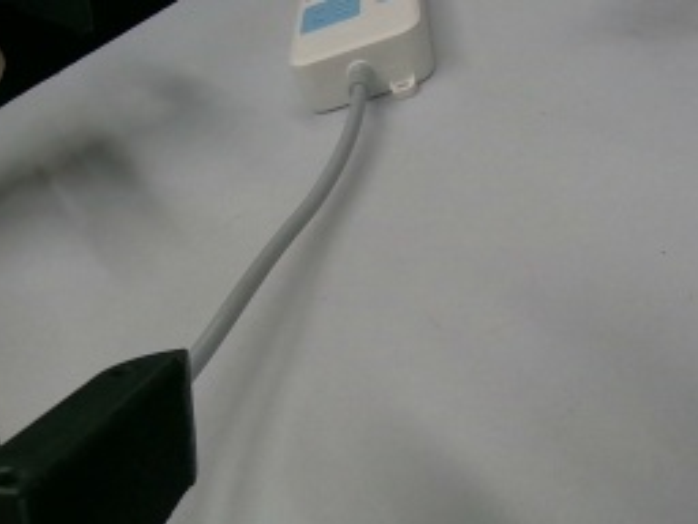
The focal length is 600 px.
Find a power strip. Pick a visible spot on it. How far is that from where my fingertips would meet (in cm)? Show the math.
Where the fingertips would meet: pixel (449, 361), depth ≈ 11.2 cm
Power strip: pixel (372, 34), depth ≈ 28.6 cm
Ahead = object depth - fingertip depth = 28.6 - 11.2 = 17.4 cm
Right of the fingertips ≈ -2.4 cm
Down from the fingertips ≈ -14.8 cm
Distance = √(ahead² + right² + down²) = √(17.4² + (-2.4)² + (-14.8)²) = 23.0 cm
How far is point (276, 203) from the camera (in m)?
0.274
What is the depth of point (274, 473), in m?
0.185
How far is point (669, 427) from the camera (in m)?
0.153
